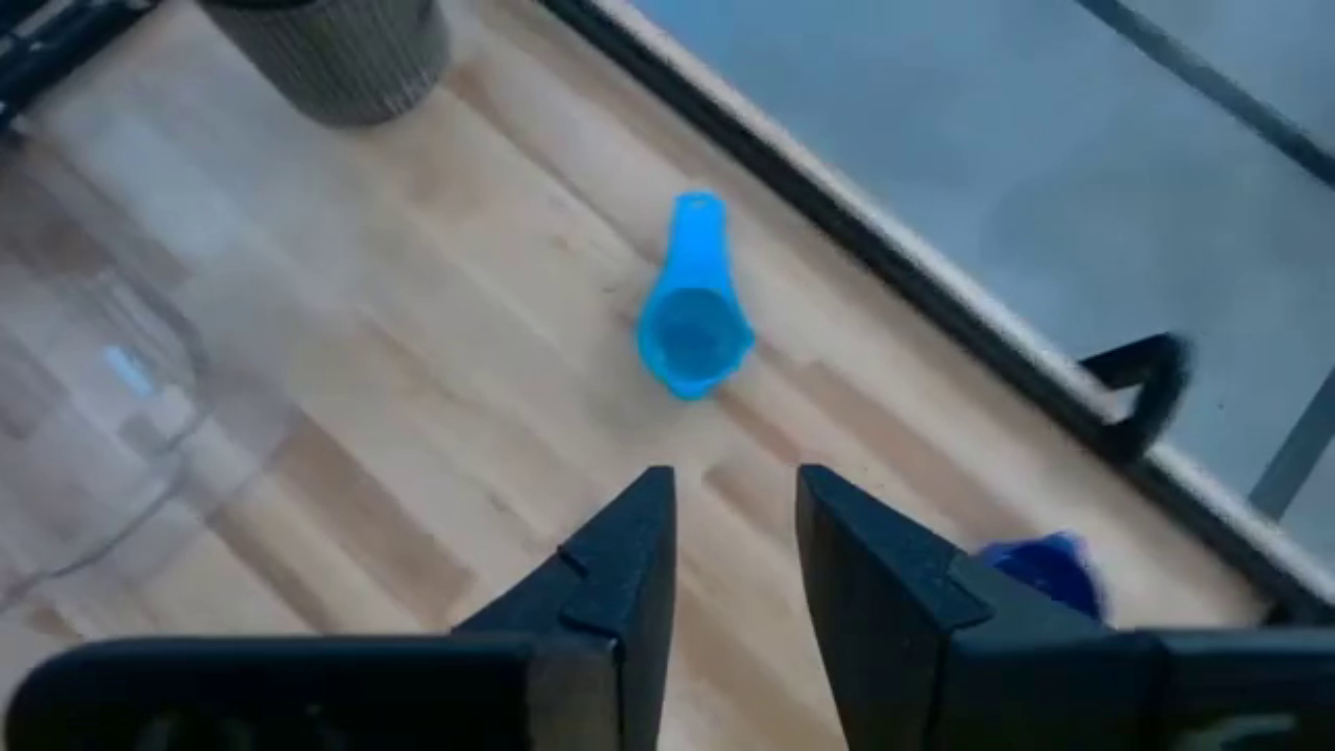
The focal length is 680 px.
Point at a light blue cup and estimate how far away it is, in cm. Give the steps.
Position in the image: (693, 332)
Edges: (671, 231), (707, 392)
Size in pixels = sqrt((707 - 671)^2 + (392 - 231)^2) = 165 px
Real size ≈ 10.7 cm
Depth = focal length * real size / size in pixels = 680 * 10.7 / 165 = 44.1 cm
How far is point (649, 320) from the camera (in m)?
0.421
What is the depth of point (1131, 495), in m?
0.444
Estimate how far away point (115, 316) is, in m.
0.435
